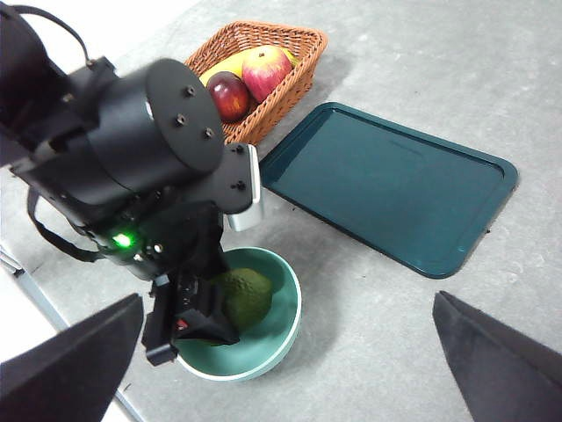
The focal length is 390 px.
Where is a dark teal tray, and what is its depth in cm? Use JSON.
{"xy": [416, 195], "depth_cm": 42.8}
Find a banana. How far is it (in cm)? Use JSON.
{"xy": [231, 63], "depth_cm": 57.7}
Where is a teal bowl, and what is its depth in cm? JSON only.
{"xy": [264, 345], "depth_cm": 35.7}
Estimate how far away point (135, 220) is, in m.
0.246
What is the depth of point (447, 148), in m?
0.456
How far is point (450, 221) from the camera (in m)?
0.400
